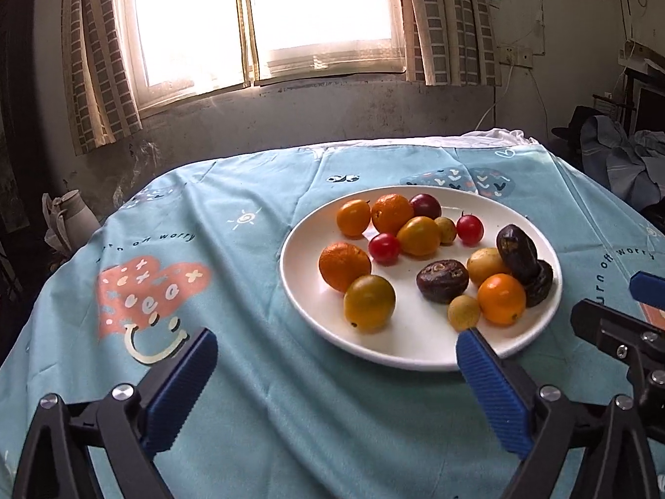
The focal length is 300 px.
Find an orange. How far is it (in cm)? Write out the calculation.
Location: (342, 261)
Endpoints: (323, 279), (362, 250)
Size in pixels = √((362 - 323)² + (279 - 250)²) = 49 px
True size ≈ 3.9 cm
Depth = focal length · true size / size in pixels = 300 · 3.9 / 49 = 23.9 cm
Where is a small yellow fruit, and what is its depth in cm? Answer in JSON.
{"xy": [463, 310], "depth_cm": 20.4}
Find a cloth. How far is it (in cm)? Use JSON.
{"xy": [301, 439], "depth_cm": 15.6}
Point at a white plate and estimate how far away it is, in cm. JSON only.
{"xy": [419, 339], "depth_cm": 21.0}
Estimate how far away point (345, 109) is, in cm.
101.7
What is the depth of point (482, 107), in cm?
100.2
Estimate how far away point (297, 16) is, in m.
0.843
